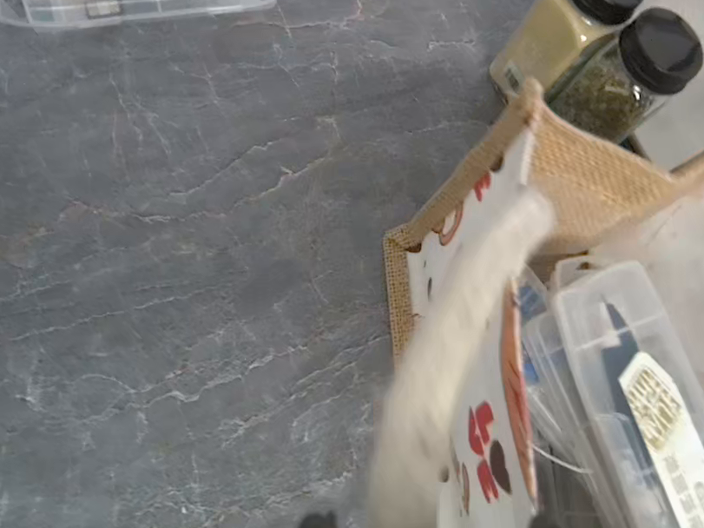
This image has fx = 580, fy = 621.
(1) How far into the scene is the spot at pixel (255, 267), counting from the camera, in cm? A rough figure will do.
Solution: 31 cm.
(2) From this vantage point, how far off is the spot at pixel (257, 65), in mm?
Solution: 340 mm.
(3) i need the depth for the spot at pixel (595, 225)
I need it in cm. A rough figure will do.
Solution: 21 cm.
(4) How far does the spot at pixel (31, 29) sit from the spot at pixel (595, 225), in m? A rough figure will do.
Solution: 0.30 m.
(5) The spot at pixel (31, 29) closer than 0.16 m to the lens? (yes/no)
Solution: No.
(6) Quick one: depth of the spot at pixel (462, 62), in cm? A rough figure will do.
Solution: 37 cm.
